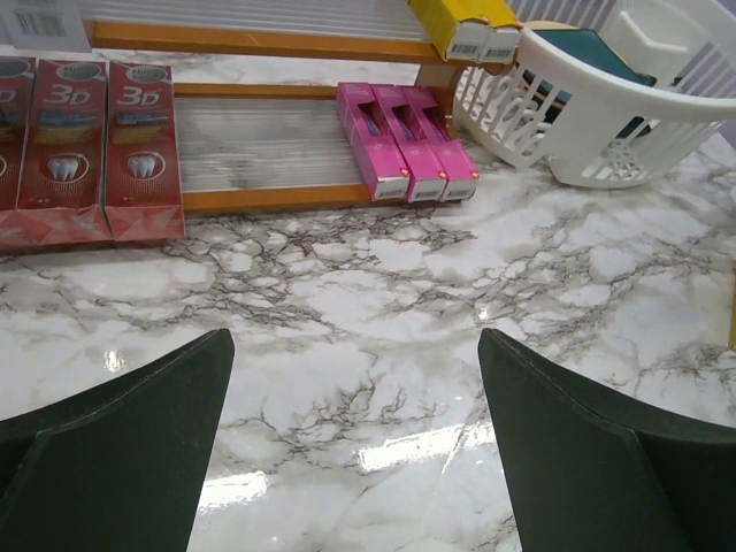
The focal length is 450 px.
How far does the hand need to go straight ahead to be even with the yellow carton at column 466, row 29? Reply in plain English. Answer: The forward distance from the fingertips along the approach axis to the yellow carton at column 466, row 29 is 311mm.
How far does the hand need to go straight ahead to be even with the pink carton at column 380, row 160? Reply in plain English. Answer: The forward distance from the fingertips along the approach axis to the pink carton at column 380, row 160 is 302mm.
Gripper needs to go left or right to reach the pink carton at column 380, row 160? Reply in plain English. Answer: In this image, the pink carton at column 380, row 160 sits on the gripper's right.
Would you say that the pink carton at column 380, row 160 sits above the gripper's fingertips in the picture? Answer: Yes.
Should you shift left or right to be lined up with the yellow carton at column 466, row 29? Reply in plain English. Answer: With the gripper as reference, the yellow carton at column 466, row 29 sits to the right.
